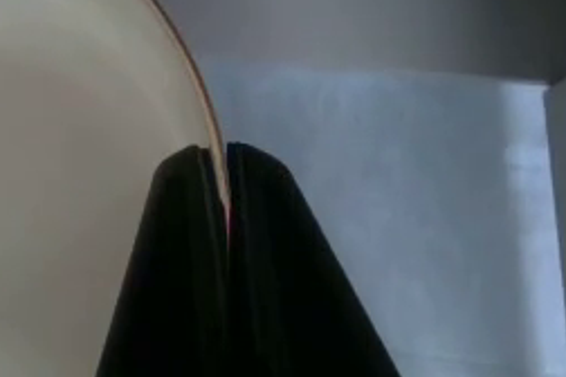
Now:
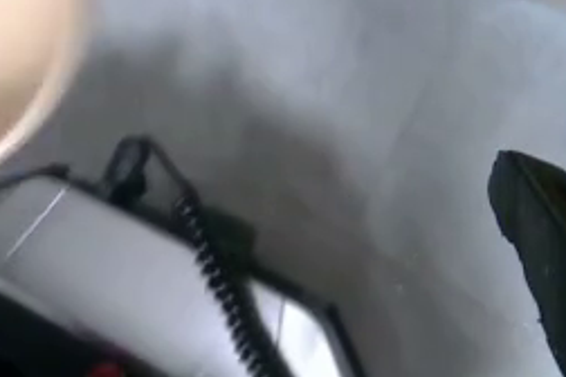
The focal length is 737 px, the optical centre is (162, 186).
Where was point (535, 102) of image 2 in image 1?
[326, 149]
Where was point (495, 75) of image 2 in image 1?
[284, 136]
